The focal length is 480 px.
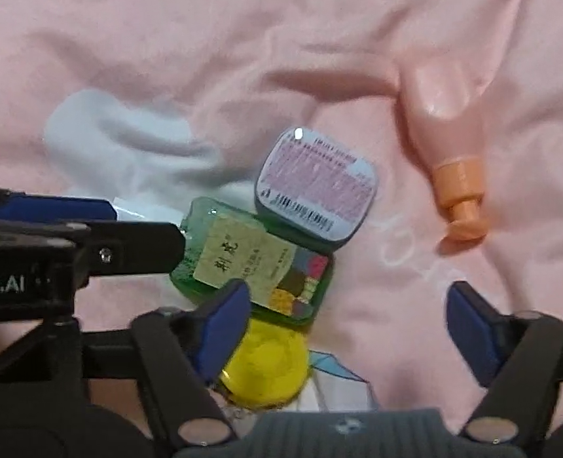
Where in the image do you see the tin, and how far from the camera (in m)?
(319,185), 0.253 m

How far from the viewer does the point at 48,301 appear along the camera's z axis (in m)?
0.11

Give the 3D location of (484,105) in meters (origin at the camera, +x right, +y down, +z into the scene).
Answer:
(0.118, -0.071, 0.264)

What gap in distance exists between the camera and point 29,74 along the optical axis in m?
0.23

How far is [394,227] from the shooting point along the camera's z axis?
259 mm

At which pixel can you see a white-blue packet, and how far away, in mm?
(345,378), 249 mm

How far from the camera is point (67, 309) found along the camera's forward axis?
0.11 m

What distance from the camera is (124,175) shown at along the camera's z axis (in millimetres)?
251

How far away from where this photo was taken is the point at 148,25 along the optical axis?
252mm

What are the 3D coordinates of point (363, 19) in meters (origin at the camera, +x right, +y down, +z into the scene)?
(0.047, -0.125, 0.273)

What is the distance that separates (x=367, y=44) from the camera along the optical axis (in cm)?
27.0

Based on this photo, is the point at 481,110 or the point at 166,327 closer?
the point at 166,327

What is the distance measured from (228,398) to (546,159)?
0.21m

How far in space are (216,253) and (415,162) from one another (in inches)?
4.90

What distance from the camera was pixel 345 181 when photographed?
0.25m

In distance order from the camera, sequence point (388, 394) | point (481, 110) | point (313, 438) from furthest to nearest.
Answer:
point (481, 110) → point (388, 394) → point (313, 438)

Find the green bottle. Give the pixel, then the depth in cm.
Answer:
(227,250), 24.5 cm

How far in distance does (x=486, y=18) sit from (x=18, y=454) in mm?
326

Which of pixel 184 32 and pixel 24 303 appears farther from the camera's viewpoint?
pixel 184 32

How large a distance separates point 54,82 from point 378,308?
0.689 ft
